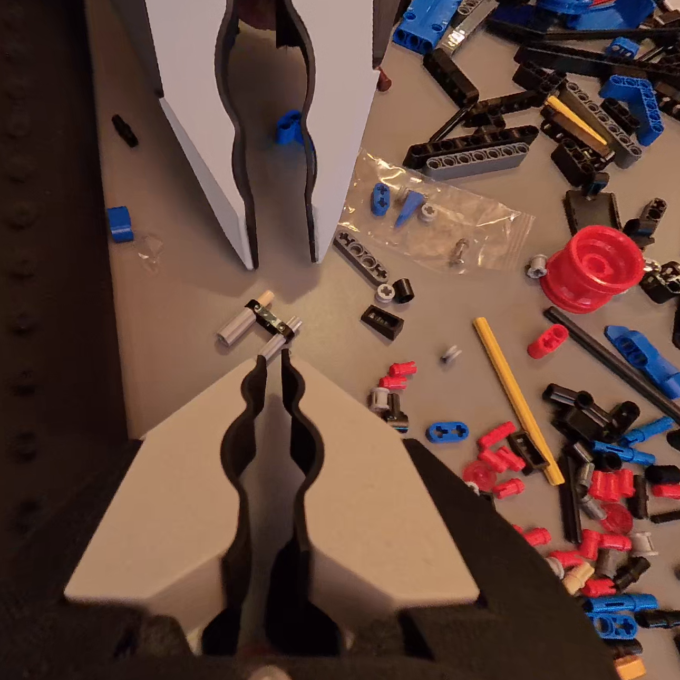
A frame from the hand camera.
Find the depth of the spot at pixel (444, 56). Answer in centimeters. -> It's roughly 26.1 centimeters from the lens.
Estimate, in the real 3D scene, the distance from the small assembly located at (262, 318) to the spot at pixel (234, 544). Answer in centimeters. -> It comes to 11.3 centimeters.
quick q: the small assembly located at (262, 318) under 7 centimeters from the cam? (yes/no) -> no
